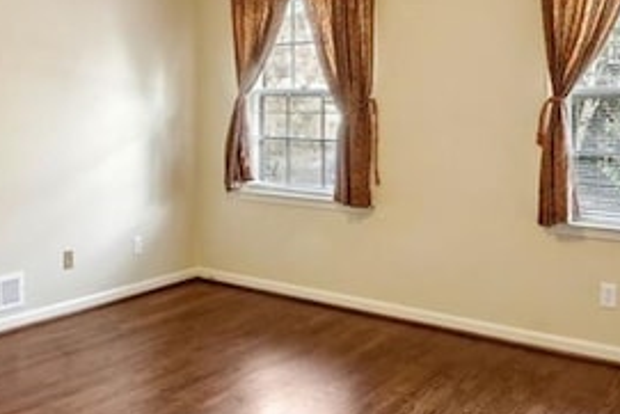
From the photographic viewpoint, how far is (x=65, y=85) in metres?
4.63

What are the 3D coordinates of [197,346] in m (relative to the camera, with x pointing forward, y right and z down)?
(4.29, -0.64, 0.77)

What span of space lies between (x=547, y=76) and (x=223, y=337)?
2.36 meters

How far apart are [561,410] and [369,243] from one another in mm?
1682

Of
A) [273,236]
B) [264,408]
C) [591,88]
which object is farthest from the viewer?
[273,236]

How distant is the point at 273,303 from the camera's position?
17.1 feet

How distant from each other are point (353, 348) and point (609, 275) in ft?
4.63

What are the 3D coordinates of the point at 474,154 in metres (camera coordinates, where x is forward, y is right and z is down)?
(4.49, 0.95, -0.32)

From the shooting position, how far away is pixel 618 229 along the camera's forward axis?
13.4 ft

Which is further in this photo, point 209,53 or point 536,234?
point 209,53

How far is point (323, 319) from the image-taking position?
192 inches

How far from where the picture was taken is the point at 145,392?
362cm

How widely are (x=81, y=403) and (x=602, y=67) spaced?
3.15 metres

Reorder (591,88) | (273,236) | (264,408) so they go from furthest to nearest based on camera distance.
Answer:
(273,236), (591,88), (264,408)

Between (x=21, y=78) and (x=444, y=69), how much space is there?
2573mm

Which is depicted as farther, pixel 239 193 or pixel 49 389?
pixel 239 193

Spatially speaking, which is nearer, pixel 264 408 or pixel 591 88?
pixel 264 408

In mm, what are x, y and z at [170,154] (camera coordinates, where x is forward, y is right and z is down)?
(5507, -1053, -400)

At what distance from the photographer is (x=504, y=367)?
412cm

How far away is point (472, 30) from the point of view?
4.38 meters

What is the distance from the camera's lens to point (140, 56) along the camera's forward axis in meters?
5.15

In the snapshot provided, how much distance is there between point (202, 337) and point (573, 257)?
2.12m

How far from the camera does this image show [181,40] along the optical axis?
5464 mm
